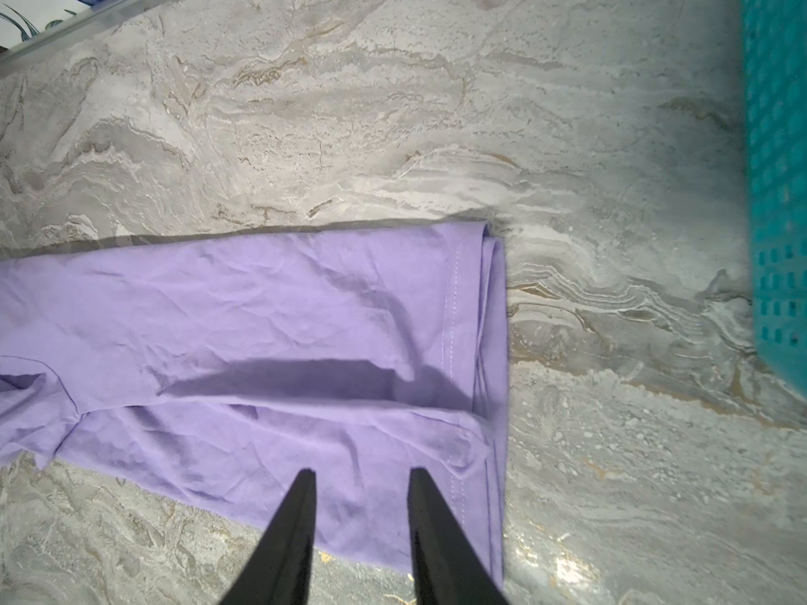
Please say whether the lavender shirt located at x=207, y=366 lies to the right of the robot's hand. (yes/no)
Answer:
no
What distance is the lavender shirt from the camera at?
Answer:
approximately 30.6 cm
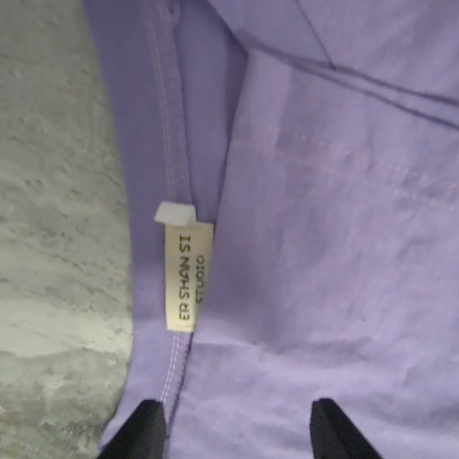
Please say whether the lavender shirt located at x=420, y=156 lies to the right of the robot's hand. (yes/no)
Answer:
yes
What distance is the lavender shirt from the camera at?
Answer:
approximately 8.7 cm
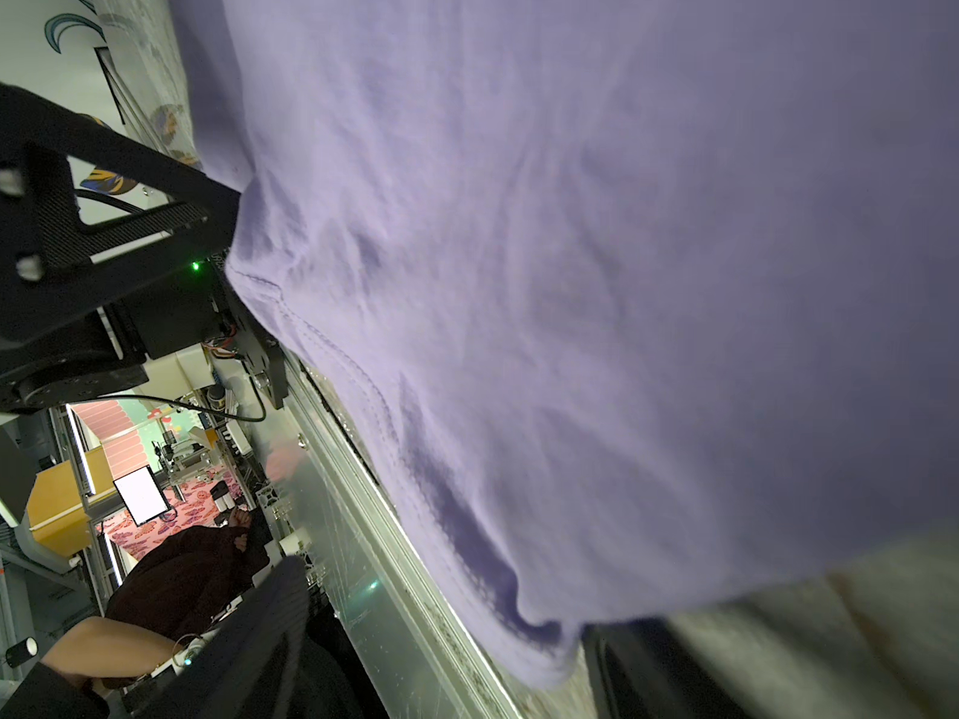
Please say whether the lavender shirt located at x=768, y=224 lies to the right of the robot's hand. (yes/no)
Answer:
yes
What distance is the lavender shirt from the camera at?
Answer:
approximately 4.4 cm
